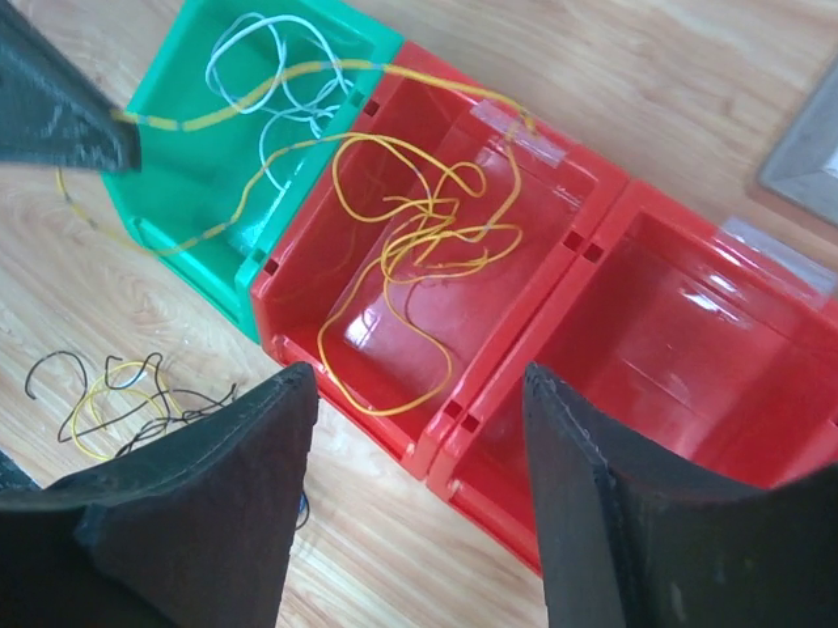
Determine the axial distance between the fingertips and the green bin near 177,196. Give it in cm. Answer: That'd be 19.8 centimeters.
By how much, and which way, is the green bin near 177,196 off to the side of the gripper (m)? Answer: 0.157 meters left.
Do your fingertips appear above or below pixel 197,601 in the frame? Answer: The fingertips appear above pixel 197,601 in the frame.
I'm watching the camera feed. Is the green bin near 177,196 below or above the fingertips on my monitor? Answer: In the picture, the green bin near 177,196 is above the fingertips.
